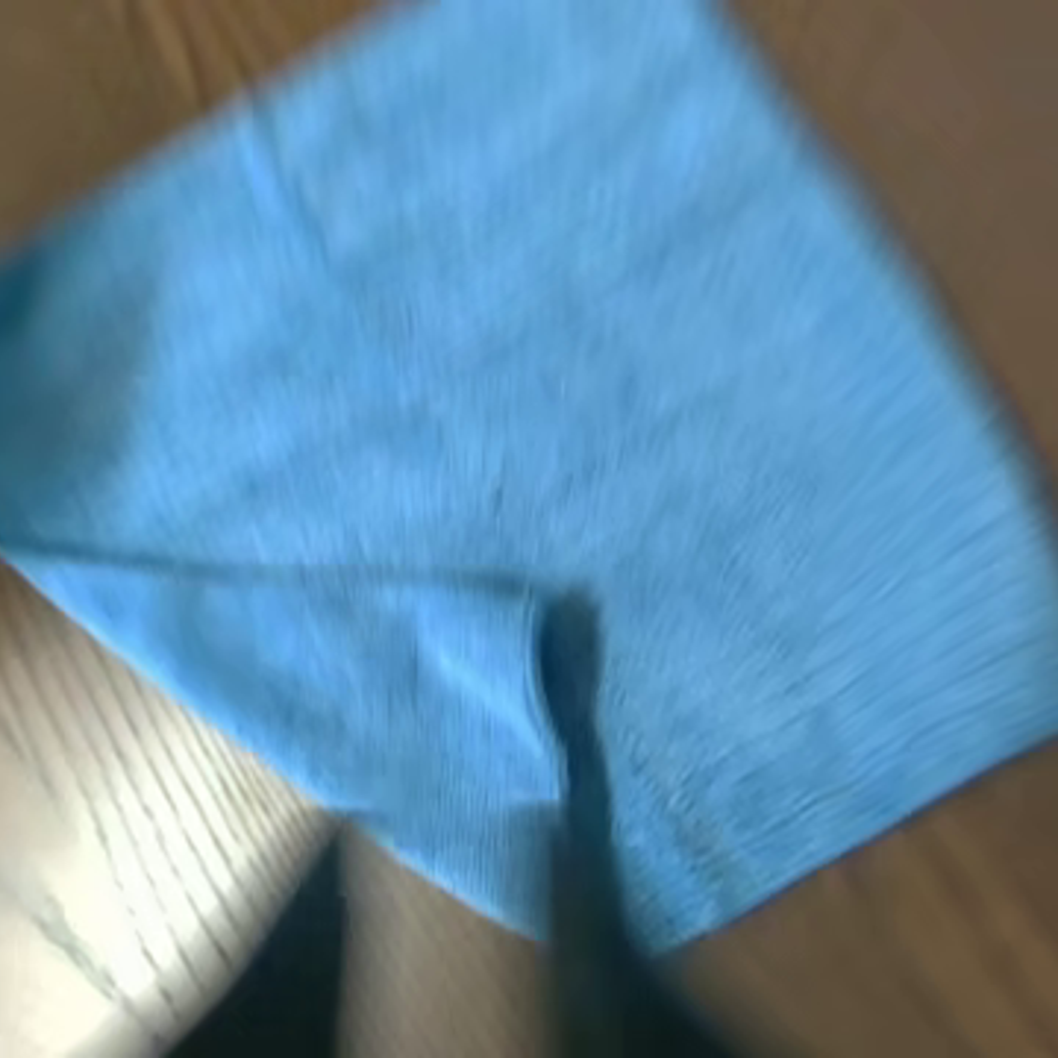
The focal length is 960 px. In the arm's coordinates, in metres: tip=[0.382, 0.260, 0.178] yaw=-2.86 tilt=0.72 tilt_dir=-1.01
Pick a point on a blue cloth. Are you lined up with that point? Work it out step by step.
Blue cloth: pixel (477, 348)
Going straight down, the gripper lands at: (586, 813)
Error right in the picture ~ -0.030 m
Error up in the picture ~ 0.140 m
Picture right, in the arm's axes = (cos(yaw), sin(yaw)) = (cos(-2.86), sin(-2.86)) = (-0.961, -0.278)
Picture up, in the arm's axes = (-sin(yaw), cos(yaw)) = (0.278, -0.961)
Move = error right * picture right + error up * picture up = -0.030 * (-0.961, -0.278) + 0.140 * (0.278, -0.961) = (0.068, -0.126) m
Goal = tip + move = (0.382, 0.260) + (0.068, -0.126) = (0.450, 0.134) m
Distance to move = sqrt(0.068**2 + (-0.126)**2) = 0.143 m
Lined up (within 0.02 m)? 0.143 >= 0.02, so no
